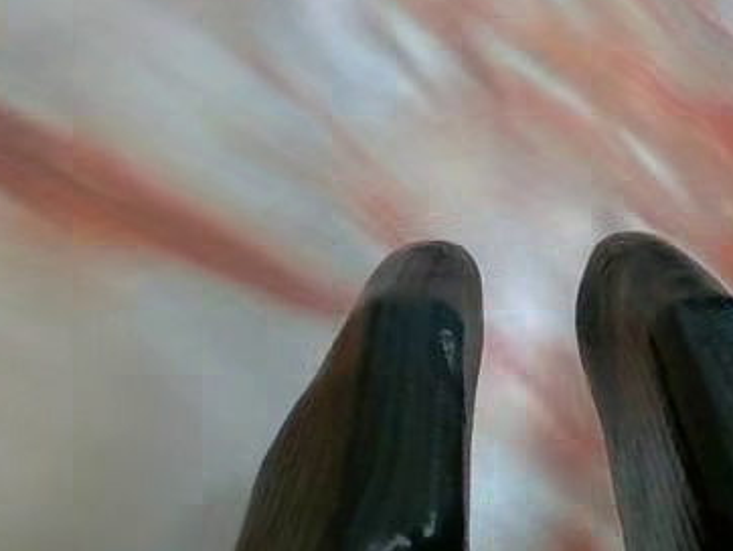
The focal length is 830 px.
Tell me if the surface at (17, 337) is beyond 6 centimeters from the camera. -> Yes
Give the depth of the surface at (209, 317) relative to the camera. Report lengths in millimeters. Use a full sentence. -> The range from the camera to the surface at (209, 317) is 144 millimeters.
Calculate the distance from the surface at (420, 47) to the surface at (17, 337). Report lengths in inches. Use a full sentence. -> The Euclidean distance from the surface at (420, 47) to the surface at (17, 337) measures 4.5 inches.
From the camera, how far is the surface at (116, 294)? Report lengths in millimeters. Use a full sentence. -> The camera sees the surface at (116, 294) at a depth of 140 millimeters.
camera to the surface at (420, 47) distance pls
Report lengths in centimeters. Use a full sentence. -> The range from the camera to the surface at (420, 47) is 19.8 centimeters.
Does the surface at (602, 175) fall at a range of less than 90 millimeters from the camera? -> No
